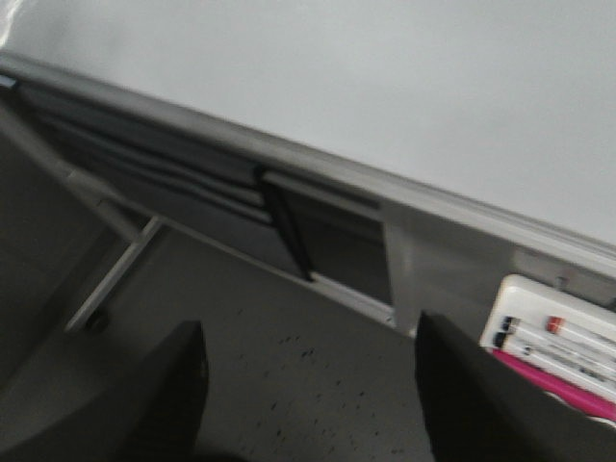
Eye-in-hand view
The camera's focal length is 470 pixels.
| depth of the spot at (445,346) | 95 millimeters |
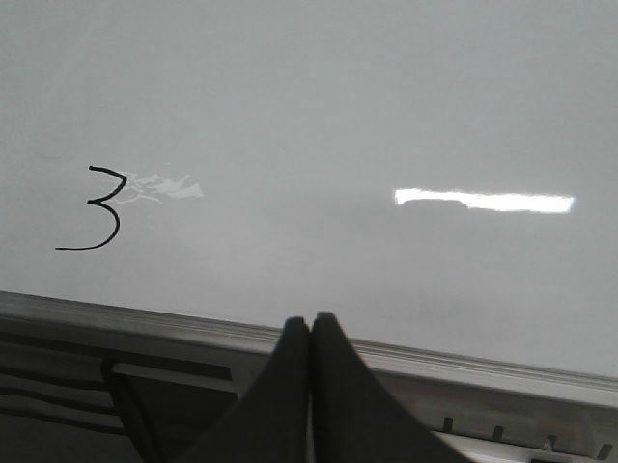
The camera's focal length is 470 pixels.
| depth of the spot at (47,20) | 376 millimeters |
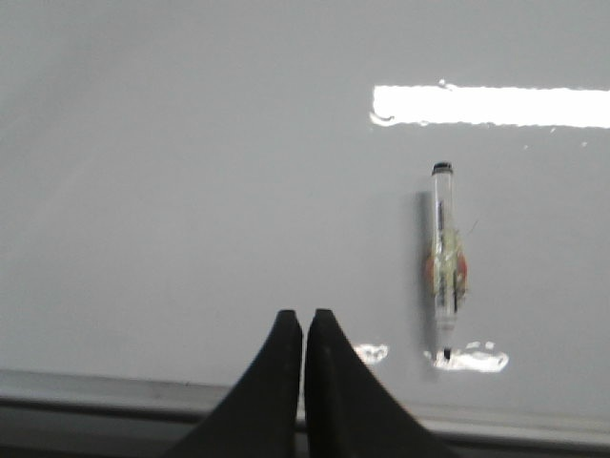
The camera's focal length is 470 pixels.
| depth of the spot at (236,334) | 341 millimeters |
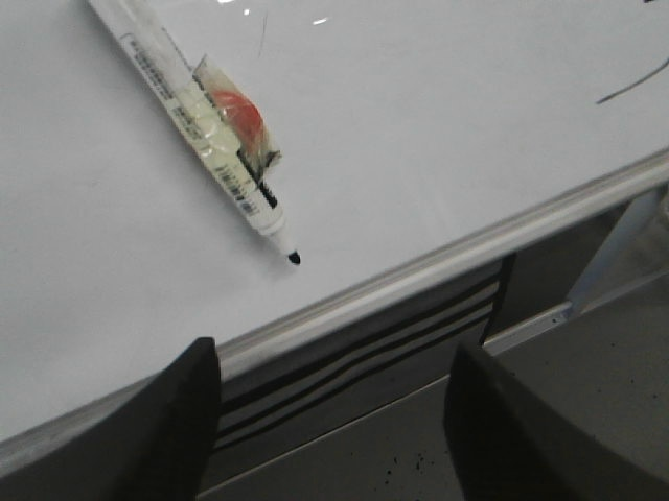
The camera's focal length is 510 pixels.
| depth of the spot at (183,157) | 214 millimeters |
